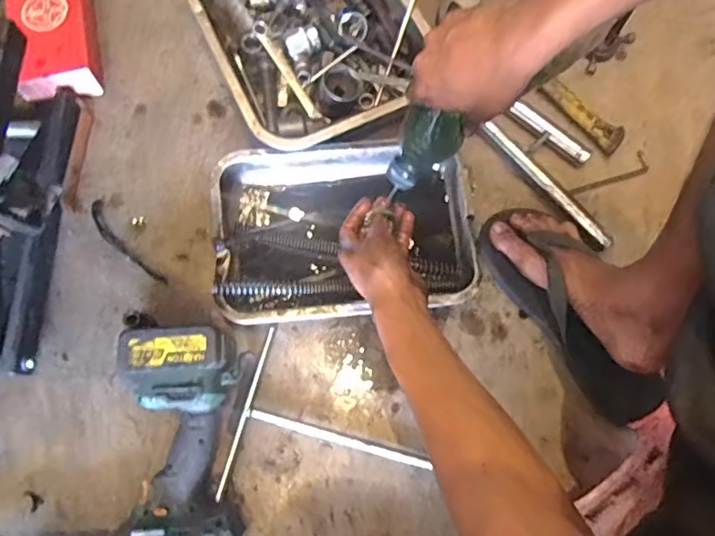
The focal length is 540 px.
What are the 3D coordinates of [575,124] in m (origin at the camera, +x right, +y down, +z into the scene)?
(0.289, -0.190, 0.720)

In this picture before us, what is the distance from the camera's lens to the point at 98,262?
0.669 m

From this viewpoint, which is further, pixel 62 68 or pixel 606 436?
pixel 62 68

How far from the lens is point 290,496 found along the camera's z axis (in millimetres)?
596

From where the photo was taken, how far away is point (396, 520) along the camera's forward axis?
59.5 cm

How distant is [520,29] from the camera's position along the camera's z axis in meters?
0.360

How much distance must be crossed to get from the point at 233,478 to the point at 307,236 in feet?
0.953

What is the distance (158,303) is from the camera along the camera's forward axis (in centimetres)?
65.3

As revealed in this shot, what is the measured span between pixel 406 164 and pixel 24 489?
0.535 meters

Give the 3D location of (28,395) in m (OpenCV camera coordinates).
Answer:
(-0.377, 0.146, 0.623)

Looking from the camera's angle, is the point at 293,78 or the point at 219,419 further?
the point at 293,78

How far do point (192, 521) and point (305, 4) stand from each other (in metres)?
0.673

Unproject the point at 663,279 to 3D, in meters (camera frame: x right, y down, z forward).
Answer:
(0.273, 0.010, 0.485)

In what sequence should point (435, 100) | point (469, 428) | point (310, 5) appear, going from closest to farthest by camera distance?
point (469, 428) < point (435, 100) < point (310, 5)

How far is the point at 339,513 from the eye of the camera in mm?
592

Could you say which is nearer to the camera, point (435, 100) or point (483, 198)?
point (435, 100)

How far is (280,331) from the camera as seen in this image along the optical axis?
64.8cm

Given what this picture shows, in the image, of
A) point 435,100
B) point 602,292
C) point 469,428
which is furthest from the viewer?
point 602,292

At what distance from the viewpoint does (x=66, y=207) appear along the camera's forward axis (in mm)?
681

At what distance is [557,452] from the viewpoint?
0.605m

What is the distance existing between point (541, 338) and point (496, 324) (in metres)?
0.054

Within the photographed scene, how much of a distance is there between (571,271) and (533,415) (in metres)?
0.170

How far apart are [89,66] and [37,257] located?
25.4 centimetres
